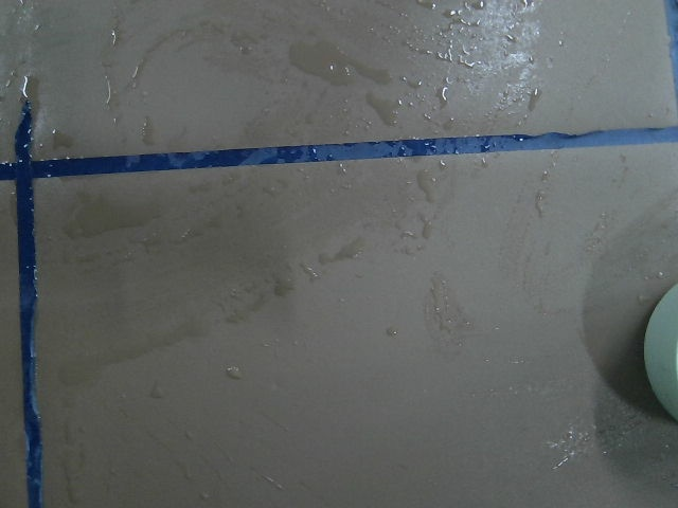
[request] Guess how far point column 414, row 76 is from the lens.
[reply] The depth is 0.296 m.
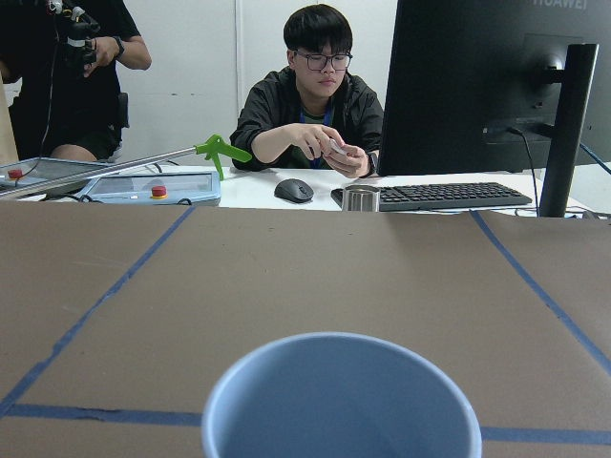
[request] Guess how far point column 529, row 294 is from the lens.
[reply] The depth is 0.418 m.
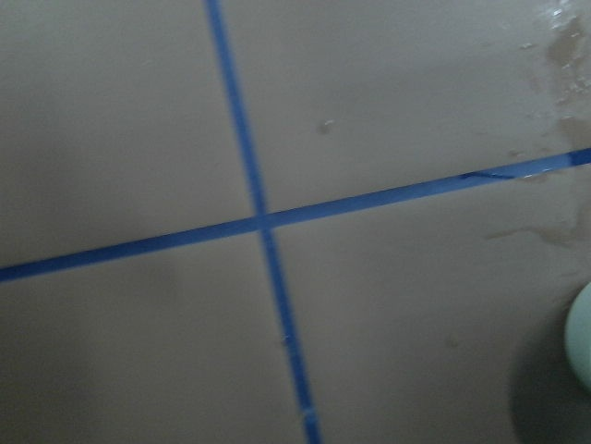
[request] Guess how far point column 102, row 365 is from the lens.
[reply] The depth is 0.290 m.
